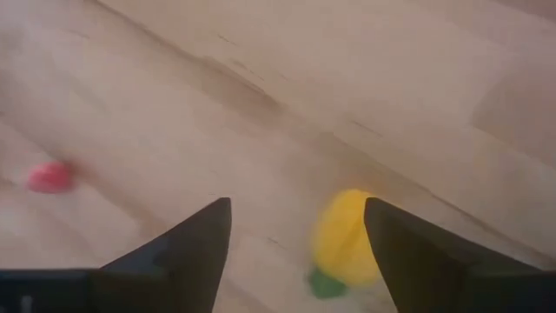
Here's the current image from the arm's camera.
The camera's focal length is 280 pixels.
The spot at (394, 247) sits 8.5cm from the camera.
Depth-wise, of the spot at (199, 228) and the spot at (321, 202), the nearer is the spot at (199, 228).
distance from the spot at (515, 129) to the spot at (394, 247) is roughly 13.8cm
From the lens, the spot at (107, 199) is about 24.0cm away.
